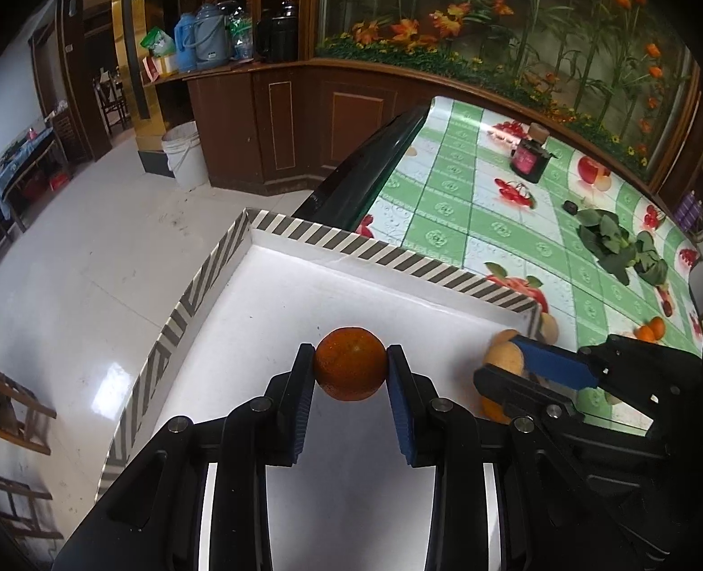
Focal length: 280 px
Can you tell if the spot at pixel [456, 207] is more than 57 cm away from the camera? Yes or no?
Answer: No
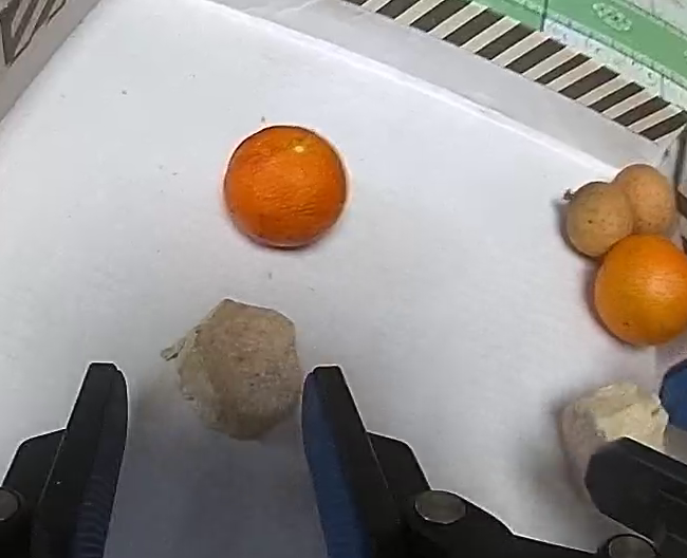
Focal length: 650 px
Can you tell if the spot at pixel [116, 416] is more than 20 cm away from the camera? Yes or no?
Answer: No
